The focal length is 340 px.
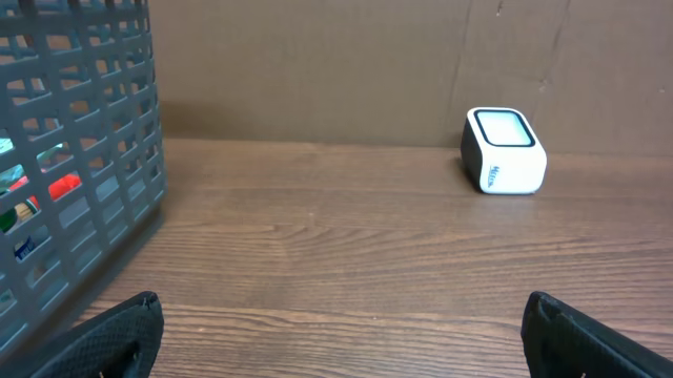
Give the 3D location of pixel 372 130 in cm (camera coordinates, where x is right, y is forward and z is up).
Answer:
(6.4, 62.2, 10.8)

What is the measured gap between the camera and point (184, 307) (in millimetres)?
303

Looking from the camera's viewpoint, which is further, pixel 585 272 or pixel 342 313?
pixel 585 272

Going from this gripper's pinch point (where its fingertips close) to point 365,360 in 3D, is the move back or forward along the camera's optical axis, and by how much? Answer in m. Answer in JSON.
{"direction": "forward", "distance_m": 0.169}

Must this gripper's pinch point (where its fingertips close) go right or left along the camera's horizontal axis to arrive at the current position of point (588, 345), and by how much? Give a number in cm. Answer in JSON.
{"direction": "right", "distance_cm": 5.1}

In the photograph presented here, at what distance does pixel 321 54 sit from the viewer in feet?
1.846

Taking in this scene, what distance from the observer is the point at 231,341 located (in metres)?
0.274

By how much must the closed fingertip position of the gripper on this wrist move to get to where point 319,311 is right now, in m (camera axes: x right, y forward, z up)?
(-0.015, 0.208, -0.074)

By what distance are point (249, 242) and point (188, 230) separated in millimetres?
77

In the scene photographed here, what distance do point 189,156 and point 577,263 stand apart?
0.559 m

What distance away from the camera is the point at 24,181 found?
21.6 cm

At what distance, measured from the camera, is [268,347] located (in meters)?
0.271

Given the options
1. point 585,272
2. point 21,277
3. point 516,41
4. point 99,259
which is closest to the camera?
point 21,277

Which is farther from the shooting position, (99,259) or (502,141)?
(502,141)

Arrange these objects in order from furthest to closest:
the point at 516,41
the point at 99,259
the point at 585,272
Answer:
1. the point at 516,41
2. the point at 585,272
3. the point at 99,259

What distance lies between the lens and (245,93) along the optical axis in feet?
1.985

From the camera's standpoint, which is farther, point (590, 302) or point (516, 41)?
point (516, 41)

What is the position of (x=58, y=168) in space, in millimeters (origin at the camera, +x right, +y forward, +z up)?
(-191, 231, 15)

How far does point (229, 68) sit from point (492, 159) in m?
0.446

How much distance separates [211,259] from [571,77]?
608 mm

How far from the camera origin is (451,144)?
2.048ft

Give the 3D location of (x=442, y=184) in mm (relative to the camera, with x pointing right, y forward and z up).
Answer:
(154, 503, 9)

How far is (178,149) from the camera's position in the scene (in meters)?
0.590

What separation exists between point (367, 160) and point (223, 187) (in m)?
0.233

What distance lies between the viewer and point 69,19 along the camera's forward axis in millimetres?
223

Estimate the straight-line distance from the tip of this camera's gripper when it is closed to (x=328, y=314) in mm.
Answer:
218

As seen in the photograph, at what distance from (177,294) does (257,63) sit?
40.9 cm
